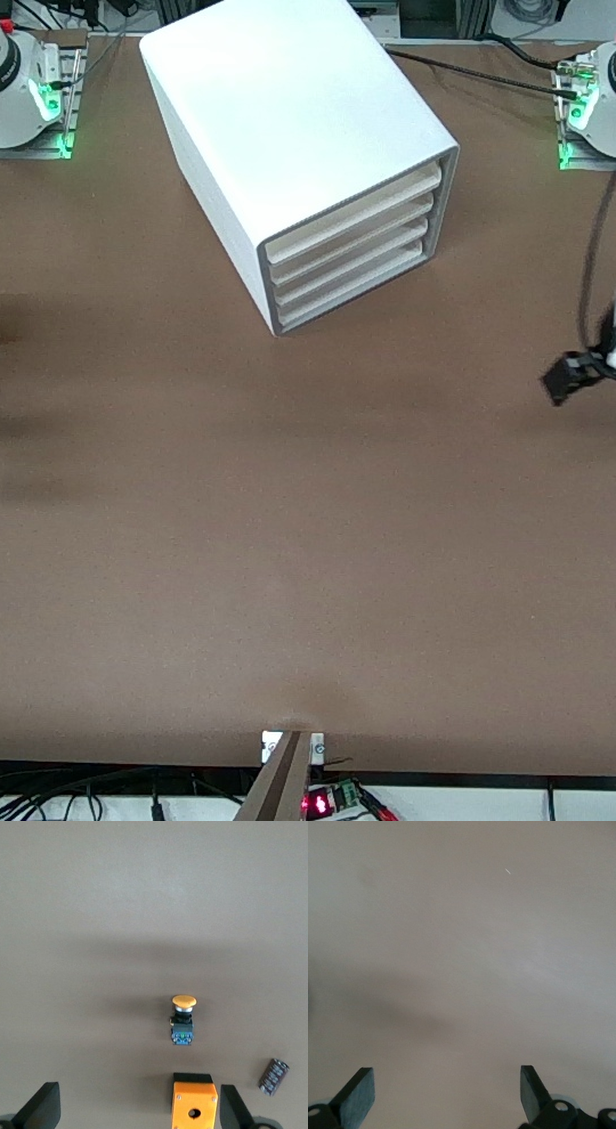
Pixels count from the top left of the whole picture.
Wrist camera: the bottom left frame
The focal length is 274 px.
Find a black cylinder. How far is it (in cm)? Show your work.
Location: (275, 1076)
Endpoints: (263, 1091), (281, 1061)
Size in pixels = sqrt((281 - 263)^2 + (1091 - 1061)^2) = 35 px
True size: about 6.4 cm
Depth = focal length * true size / size in pixels = 274 * 6.4 / 35 = 50.1 cm
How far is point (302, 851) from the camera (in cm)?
40.0
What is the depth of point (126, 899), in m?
0.42
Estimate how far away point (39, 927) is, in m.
0.43
